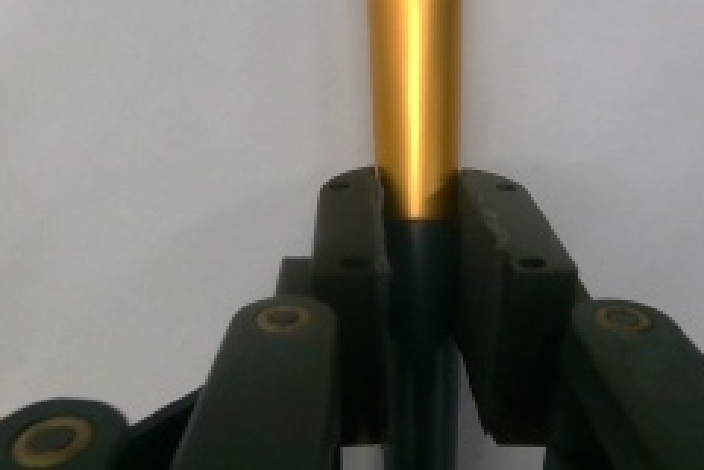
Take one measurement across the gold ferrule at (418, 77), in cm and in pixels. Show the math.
Physical span ≈ 1.4 cm
Edges: (371, 77), (459, 77)
Span in pixels = 459 - 371 = 88 px
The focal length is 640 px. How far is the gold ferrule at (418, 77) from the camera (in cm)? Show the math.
Distance from the camera = focal length · physical span / span in pixels = 640 · 1.4 / 88 = 10.2 cm
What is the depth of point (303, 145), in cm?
11.4
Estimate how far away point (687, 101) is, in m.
0.114
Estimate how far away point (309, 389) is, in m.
0.067
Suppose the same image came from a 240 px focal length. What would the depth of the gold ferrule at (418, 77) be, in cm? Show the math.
Distance from the camera = focal length · physical span / span in pixels = 240 · 1.4 / 88 = 3.8 cm
